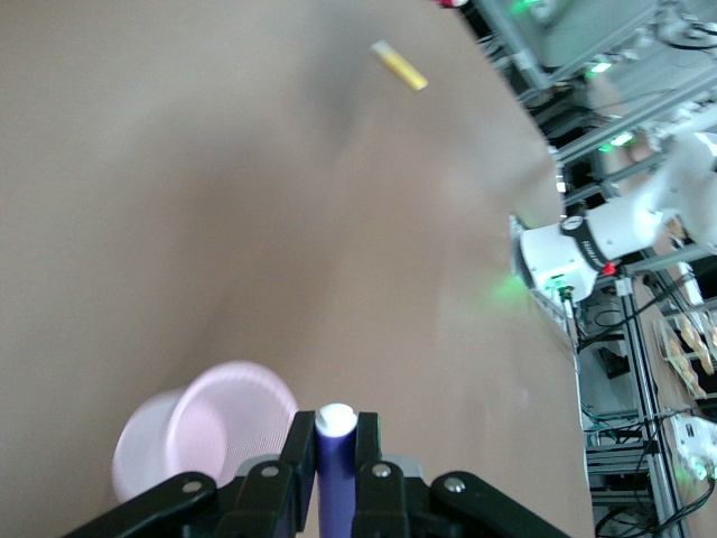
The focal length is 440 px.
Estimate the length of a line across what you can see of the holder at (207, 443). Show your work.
Actual size: about 13.3 cm
Opposite edges: (112, 478), (289, 391)
Apparent size = sqrt((289 - 112)^2 + (478 - 391)^2) = 197 px
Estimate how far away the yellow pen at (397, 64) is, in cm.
90.0
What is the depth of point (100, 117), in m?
0.385
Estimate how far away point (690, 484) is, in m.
1.382
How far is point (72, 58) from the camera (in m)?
0.386
